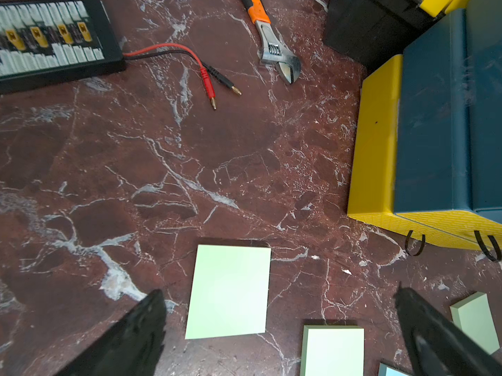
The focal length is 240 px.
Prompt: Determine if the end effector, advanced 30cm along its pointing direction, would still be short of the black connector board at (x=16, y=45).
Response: no

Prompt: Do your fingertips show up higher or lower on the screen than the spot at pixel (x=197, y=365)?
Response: The fingertips are higher in the image.

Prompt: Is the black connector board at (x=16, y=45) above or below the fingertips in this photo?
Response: The black connector board at (x=16, y=45) appears above the fingertips in the photo.

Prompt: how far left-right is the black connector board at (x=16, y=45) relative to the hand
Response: It comes to 22cm left.

